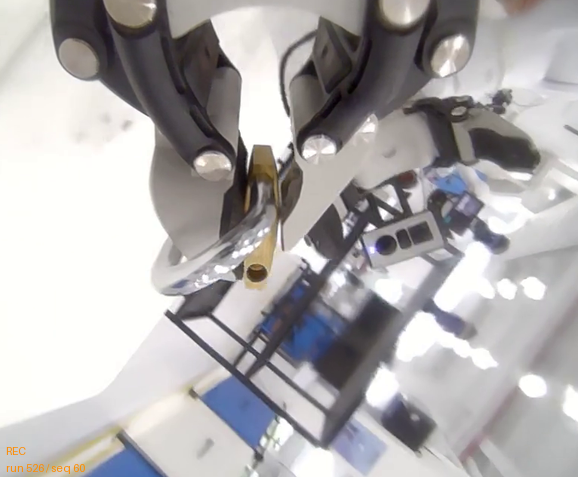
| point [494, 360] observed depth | 4.6 meters |
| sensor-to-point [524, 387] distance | 4.2 meters |
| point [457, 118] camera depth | 0.3 meters |
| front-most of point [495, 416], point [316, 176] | point [316, 176] |
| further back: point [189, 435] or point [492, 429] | point [492, 429] |
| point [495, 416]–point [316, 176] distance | 5.1 meters |
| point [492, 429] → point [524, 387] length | 0.6 meters |
